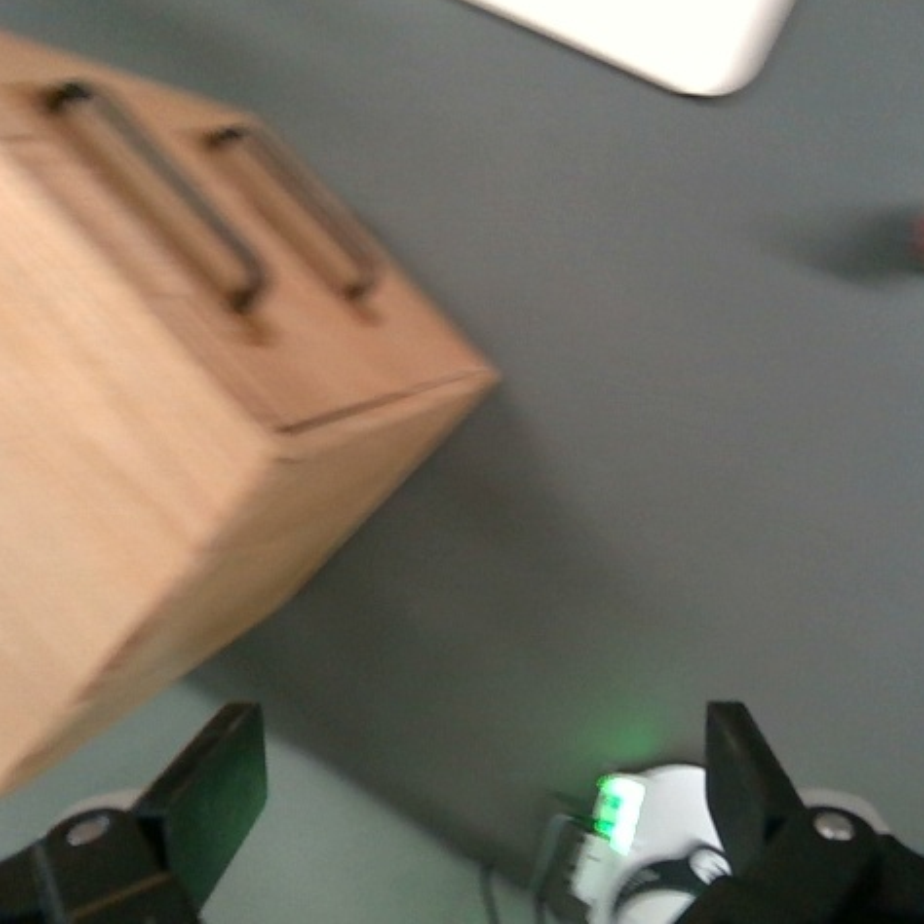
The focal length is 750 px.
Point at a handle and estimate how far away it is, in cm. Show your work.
Location: (110, 133)
Opposite edges: (63, 84), (258, 295)
Apparent span = √((258 − 63)² + (295 − 84)²) = 287 px
True span ≈ 15.8 cm
Distance from the camera = focal length × true span ÷ apparent span = 750 × 15.8 ÷ 287 = 41.3 cm
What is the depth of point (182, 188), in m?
0.425
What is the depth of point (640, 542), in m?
0.689
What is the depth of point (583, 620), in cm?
72.5
